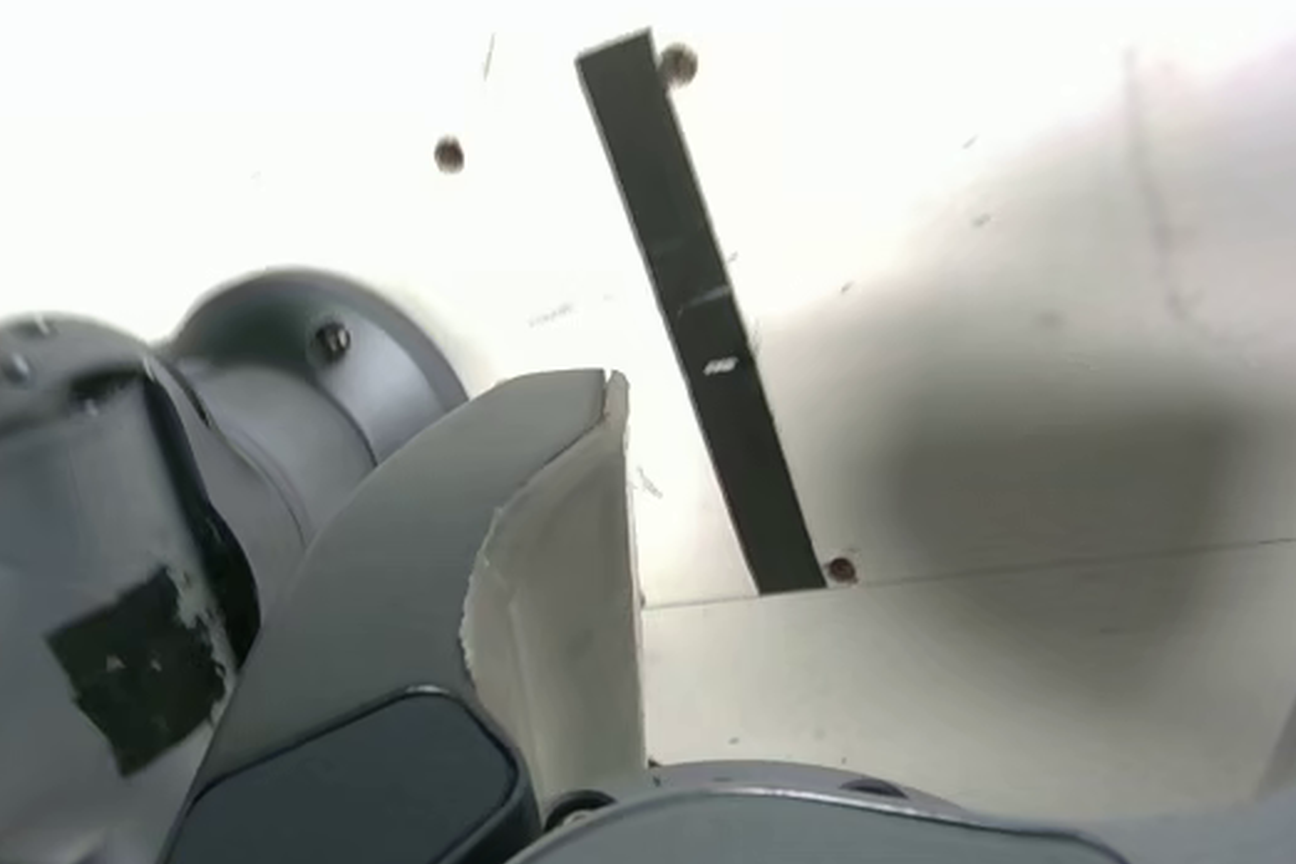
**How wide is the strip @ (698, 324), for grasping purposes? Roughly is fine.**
2 cm

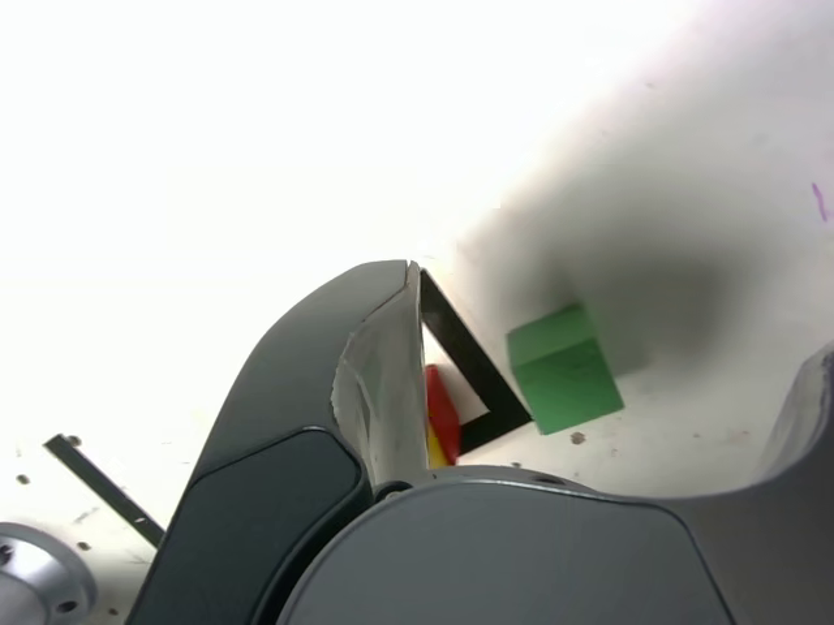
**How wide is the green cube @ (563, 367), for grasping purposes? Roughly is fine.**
4 cm

